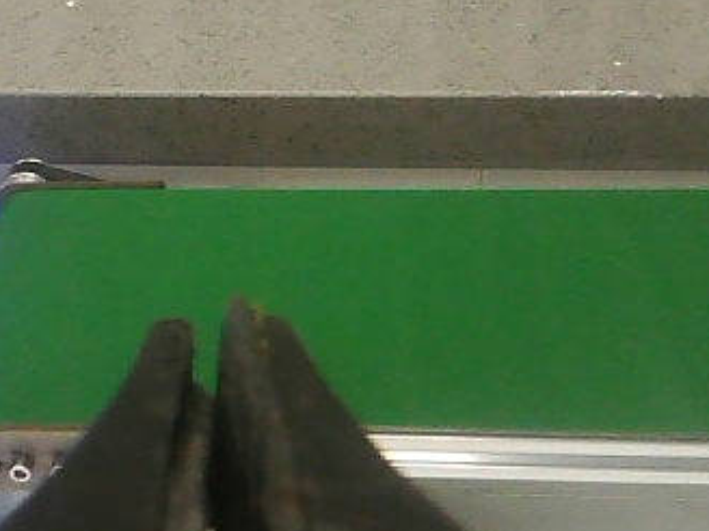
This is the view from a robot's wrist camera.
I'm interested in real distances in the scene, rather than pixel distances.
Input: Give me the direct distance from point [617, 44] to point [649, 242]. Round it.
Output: 6 inches
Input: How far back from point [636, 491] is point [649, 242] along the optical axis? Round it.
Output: 3 inches
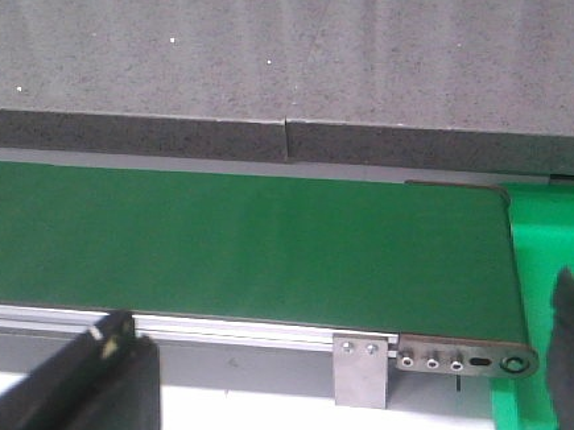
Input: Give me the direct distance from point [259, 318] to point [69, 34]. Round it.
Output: 18 inches
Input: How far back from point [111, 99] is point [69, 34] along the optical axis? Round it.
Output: 5 inches
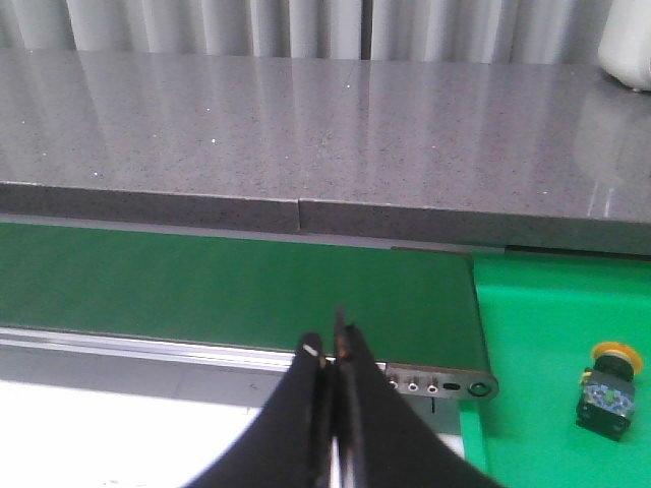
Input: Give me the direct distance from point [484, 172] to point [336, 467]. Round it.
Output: 20 inches
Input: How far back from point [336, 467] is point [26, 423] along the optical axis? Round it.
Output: 11 inches
